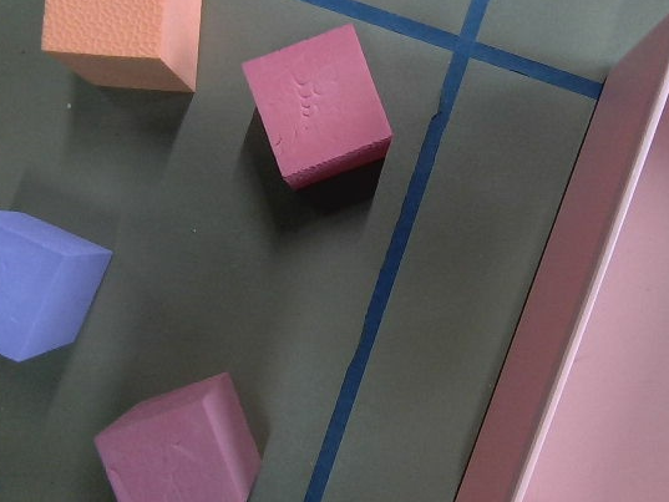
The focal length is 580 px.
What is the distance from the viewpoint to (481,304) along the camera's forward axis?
1.138 feet

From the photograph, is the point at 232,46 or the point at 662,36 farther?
the point at 232,46

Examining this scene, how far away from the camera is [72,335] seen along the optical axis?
0.348 meters

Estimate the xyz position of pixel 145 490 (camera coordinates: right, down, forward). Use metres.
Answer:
(-0.096, 0.121, 0.296)

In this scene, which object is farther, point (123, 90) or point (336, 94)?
point (123, 90)

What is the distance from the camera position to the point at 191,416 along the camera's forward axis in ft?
0.970

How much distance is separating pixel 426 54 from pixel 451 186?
81mm

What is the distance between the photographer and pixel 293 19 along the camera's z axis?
0.348 m

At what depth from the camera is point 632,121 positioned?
265mm

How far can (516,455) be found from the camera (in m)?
0.263

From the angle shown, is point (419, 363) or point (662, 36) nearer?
point (662, 36)

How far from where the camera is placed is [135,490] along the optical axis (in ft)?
0.972

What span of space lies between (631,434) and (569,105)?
204 mm

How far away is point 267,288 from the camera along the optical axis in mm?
351

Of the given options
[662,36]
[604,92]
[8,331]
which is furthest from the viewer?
[604,92]

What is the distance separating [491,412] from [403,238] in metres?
0.116

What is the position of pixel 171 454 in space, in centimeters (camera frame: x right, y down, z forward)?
(-8.2, 10.3, 29.6)

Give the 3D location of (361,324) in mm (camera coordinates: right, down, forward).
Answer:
(17, 45, 349)

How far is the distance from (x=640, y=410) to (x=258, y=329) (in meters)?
0.239

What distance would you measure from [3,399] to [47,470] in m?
0.051

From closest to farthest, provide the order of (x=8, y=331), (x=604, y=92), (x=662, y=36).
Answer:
(x=662, y=36) < (x=8, y=331) < (x=604, y=92)

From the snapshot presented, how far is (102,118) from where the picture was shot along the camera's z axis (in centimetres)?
35.2

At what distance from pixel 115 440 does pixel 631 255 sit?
0.309 meters
